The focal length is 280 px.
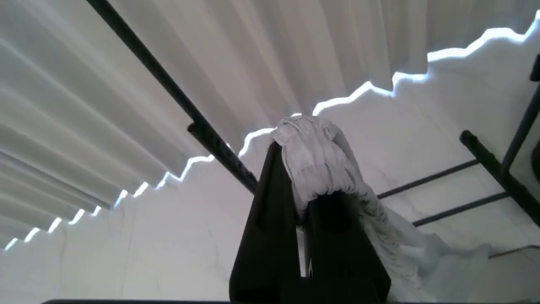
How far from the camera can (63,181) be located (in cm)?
143.0

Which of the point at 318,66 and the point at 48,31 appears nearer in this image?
the point at 48,31

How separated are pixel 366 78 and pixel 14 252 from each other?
2386mm

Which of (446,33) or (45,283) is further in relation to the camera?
(45,283)

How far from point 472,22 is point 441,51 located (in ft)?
0.505

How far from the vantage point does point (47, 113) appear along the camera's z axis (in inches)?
44.29

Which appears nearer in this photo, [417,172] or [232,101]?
[417,172]

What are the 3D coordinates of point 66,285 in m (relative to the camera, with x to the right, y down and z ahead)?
(-1.072, 0.702, 1.435)

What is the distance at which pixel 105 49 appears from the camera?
39.00 inches

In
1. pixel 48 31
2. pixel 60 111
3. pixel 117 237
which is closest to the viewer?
pixel 48 31

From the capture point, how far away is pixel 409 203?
3.267ft

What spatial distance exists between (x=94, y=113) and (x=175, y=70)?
0.423m

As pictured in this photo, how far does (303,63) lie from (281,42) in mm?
157

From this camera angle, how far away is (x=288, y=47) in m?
1.134

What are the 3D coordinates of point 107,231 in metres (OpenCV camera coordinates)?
(-0.908, 0.447, 1.537)

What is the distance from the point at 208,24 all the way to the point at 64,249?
1546mm

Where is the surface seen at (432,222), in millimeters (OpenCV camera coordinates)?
(562, 238, 927)

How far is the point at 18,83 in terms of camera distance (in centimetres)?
101.3

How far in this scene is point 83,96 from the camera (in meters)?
1.104

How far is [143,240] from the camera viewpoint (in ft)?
4.605

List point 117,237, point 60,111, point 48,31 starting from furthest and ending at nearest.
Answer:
point 117,237, point 60,111, point 48,31

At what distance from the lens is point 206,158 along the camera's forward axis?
1.532 m

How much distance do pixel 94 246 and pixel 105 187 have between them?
12.83 inches
